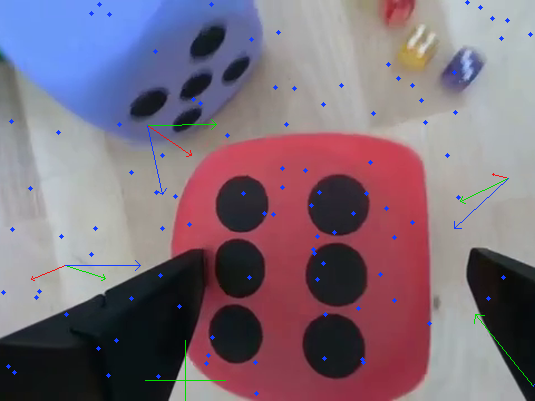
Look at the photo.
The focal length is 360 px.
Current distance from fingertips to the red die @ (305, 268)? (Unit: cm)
1.1 cm.
